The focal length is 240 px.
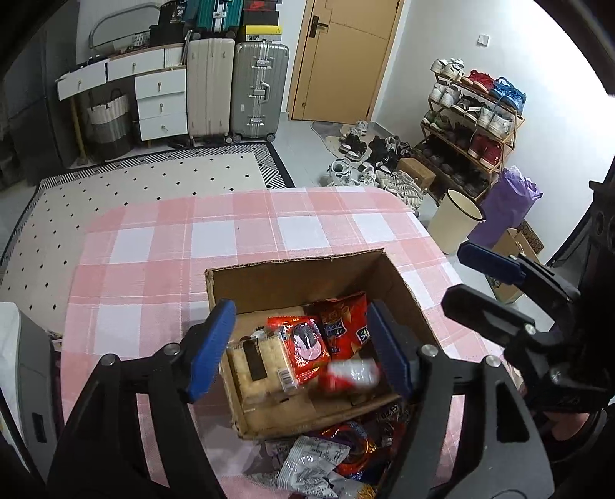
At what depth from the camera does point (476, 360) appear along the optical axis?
27.0cm

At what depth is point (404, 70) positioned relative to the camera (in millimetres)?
1712

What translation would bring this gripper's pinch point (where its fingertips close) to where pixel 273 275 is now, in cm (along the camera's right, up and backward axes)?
(-2.7, 0.2, -10.2)

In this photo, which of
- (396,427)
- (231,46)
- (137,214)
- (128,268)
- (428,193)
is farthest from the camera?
(428,193)

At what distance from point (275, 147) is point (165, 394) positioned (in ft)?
5.47

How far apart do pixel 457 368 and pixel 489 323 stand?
3.5 cm

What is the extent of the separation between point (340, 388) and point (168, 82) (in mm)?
1632

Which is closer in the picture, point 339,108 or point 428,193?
point 428,193

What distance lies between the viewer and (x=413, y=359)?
7.0 centimetres

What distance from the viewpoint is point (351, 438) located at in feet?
0.57

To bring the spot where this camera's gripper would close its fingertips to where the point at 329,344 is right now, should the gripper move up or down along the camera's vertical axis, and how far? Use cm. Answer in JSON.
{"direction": "down", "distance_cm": 7.8}

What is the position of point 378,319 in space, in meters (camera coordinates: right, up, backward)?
(0.035, -0.036, -0.101)

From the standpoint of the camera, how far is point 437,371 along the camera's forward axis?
60 millimetres

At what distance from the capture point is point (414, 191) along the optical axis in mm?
1292

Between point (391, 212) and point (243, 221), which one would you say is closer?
point (243, 221)

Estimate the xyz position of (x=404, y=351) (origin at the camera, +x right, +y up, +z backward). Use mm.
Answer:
(38, -41, -75)

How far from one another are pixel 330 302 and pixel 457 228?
103.0 cm

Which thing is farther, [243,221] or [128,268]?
[243,221]

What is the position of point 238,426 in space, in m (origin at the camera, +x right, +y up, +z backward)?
(-0.042, -0.123, -0.119)

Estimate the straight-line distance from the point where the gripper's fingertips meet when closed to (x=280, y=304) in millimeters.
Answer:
158

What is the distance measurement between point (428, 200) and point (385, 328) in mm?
1635

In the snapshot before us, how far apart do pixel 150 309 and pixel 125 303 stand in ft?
0.14

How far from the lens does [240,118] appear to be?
1.41m

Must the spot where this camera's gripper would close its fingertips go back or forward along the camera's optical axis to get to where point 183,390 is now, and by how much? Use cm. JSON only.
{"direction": "back", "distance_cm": 7.3}

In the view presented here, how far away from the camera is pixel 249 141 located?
154.8 centimetres

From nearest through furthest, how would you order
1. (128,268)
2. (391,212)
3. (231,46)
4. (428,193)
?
(128,268) → (391,212) → (231,46) → (428,193)

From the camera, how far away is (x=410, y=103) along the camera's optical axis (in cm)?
179.3
